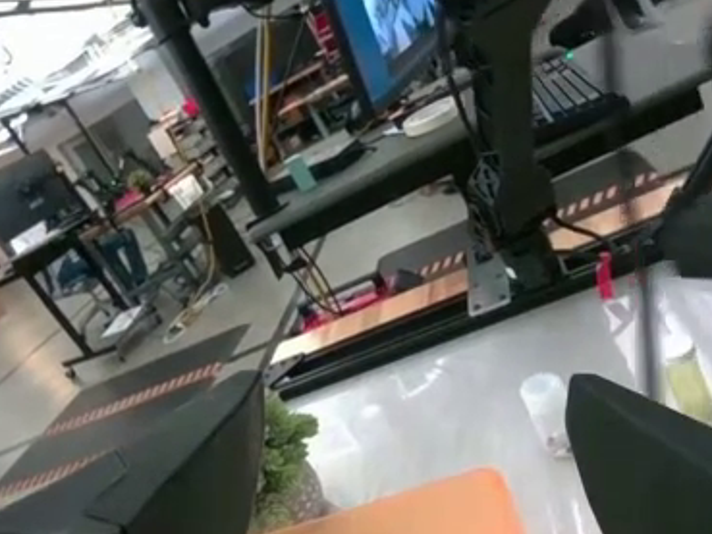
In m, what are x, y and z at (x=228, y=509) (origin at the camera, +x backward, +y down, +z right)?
(-0.085, 0.034, -0.018)

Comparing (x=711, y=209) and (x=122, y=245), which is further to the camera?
(x=122, y=245)

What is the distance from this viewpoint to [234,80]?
3.433ft

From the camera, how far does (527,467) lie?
1.570 feet

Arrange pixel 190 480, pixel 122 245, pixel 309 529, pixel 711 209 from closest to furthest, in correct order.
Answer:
pixel 190 480 → pixel 711 209 → pixel 309 529 → pixel 122 245

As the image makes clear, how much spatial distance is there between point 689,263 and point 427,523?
23.9cm

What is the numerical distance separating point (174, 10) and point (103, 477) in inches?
38.39

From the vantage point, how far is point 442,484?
407 millimetres

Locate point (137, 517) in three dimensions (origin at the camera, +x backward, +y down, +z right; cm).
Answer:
(-6.0, 2.4, -2.1)

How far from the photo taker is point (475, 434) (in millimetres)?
544

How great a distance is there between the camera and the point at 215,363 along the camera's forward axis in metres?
3.387

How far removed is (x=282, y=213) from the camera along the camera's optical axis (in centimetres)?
106.6

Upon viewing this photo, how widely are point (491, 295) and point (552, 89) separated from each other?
807mm

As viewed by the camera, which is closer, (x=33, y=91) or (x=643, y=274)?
(x=643, y=274)

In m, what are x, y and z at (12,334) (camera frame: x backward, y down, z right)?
(-5.353, 0.583, -2.949)

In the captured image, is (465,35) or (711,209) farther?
(465,35)

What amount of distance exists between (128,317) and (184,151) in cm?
137.2

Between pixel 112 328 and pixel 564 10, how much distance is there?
4.538m

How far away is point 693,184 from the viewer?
0.606 meters

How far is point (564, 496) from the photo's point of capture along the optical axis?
436mm

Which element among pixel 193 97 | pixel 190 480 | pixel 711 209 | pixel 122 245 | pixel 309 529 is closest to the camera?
pixel 190 480

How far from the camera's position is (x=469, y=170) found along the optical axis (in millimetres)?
1054

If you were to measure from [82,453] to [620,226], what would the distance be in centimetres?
314.6
